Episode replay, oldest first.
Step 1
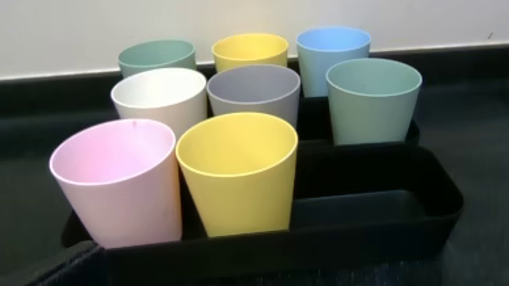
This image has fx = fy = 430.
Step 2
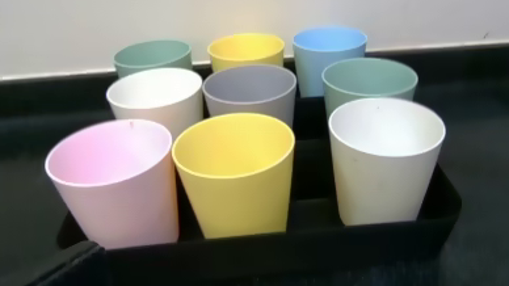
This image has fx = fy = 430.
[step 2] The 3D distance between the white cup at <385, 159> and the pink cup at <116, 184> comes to 14.9 cm.
